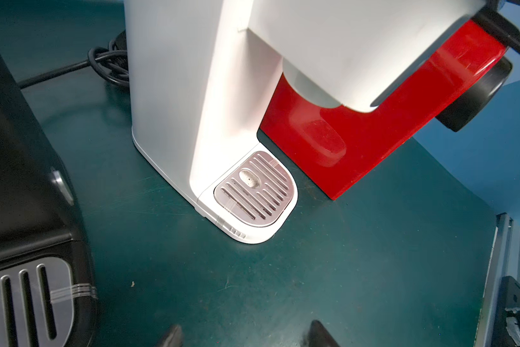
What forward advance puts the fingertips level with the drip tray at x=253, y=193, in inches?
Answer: 5.5 inches from the fingertips.
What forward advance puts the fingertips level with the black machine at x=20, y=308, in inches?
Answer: 1.0 inches from the fingertips.
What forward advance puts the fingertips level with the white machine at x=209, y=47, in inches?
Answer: 3.2 inches from the fingertips.
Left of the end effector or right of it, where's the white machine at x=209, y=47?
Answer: Hmm, left.
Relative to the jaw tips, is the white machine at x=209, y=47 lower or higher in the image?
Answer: The white machine at x=209, y=47 is higher in the image.
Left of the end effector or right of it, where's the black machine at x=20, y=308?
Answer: My answer: left.
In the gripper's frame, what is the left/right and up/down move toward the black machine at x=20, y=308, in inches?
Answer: Move 5.5 inches left and 1.3 inches down.
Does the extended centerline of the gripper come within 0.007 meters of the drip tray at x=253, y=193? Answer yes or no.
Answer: no
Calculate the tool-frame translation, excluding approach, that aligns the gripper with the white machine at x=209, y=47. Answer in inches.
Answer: It's 0.8 inches left and 4.0 inches up.
